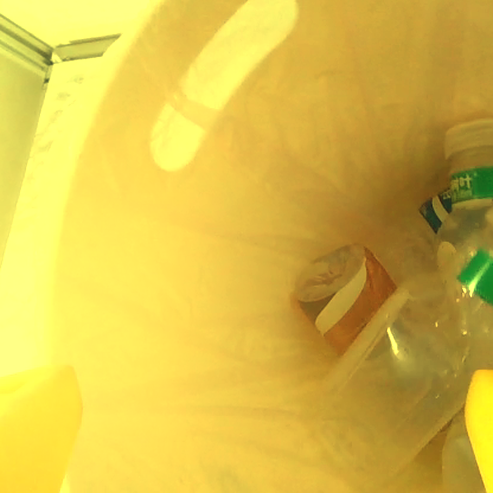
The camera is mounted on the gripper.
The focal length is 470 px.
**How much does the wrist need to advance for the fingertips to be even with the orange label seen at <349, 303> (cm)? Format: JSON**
{"value_cm": 15.8}

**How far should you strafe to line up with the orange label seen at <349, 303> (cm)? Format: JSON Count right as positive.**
{"right_cm": 4.4}

